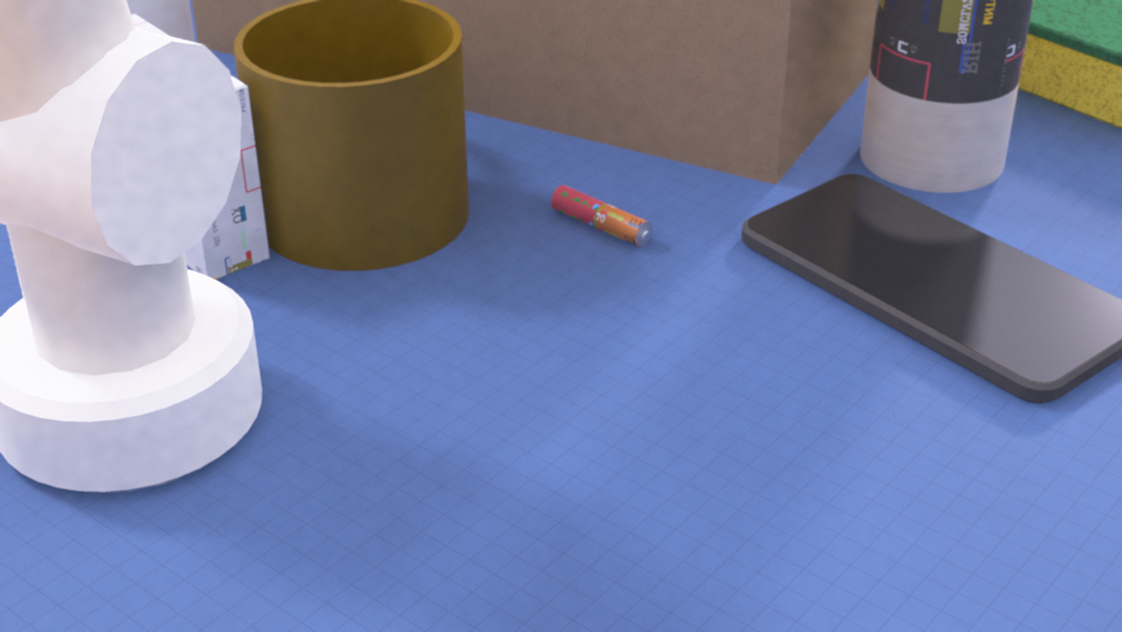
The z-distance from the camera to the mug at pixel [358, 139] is 22 inches.
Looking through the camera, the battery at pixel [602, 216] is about 24 inches away.
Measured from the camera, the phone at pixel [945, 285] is 22 inches away.
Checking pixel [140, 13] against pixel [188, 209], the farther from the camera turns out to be pixel [140, 13].
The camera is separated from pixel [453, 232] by 24 inches.
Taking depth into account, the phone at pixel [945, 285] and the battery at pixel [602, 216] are 5 inches apart.
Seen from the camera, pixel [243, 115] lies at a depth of 22 inches.
